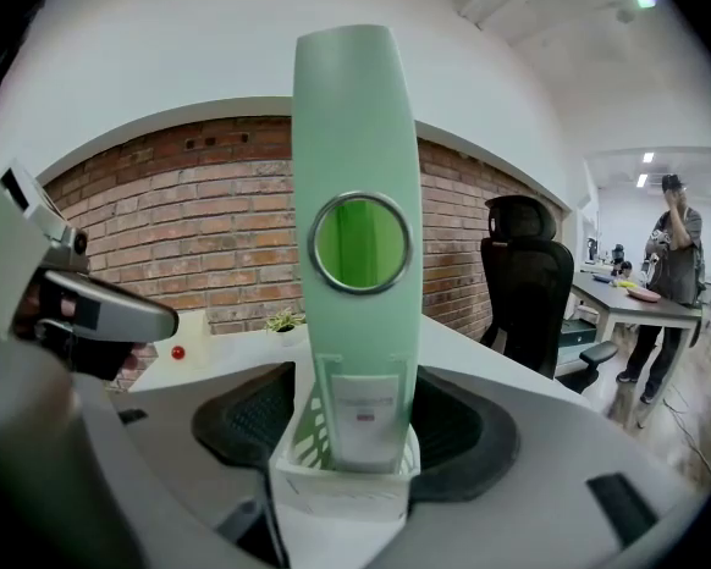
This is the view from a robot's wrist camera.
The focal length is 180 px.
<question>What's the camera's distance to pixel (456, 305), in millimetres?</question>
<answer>Around 899 millimetres</answer>
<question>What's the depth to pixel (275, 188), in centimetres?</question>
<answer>Around 52.1 centimetres</answer>
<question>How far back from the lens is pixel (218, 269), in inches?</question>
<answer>Around 19.9 inches</answer>
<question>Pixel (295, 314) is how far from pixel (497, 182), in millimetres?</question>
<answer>Around 1329 millimetres</answer>
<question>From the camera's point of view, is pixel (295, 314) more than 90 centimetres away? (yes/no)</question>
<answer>No</answer>
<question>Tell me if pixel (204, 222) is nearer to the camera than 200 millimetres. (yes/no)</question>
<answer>No</answer>
